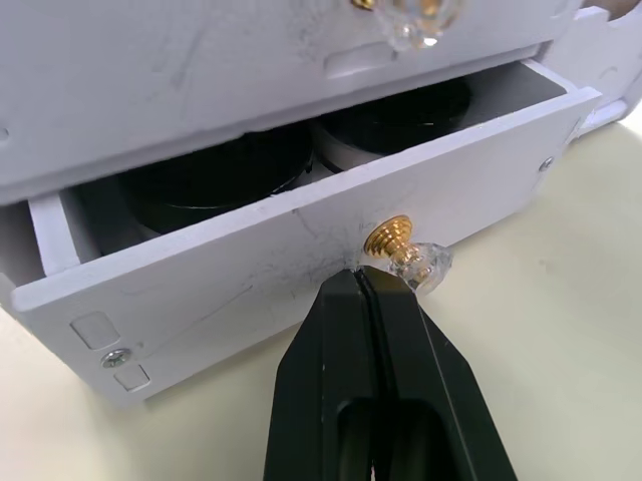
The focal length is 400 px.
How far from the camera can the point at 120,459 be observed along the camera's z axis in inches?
3.76

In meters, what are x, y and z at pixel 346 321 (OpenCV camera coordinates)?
(0.005, 0.015, 0.071)

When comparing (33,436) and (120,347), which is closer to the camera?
(120,347)

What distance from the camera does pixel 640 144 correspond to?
194mm

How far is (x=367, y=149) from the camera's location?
0.378 feet

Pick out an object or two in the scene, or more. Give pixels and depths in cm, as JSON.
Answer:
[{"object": "gold knob", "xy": [388, 237], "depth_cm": 9.3}]

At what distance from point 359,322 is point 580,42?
0.130 m

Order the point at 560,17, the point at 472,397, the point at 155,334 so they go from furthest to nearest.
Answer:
the point at 560,17 → the point at 155,334 → the point at 472,397

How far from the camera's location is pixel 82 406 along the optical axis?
103 millimetres

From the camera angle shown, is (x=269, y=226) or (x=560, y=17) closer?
(x=269, y=226)

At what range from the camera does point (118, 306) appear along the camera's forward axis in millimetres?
68

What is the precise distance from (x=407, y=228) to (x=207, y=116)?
0.052 meters

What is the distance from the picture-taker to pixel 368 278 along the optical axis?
8.5cm

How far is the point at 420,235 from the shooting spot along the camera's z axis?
0.349 feet

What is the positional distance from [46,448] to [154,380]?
33 mm

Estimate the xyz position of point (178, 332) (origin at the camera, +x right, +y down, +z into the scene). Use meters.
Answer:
(-0.030, 0.020, 0.084)

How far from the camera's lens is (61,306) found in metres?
0.061

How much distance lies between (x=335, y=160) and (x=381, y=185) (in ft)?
0.146
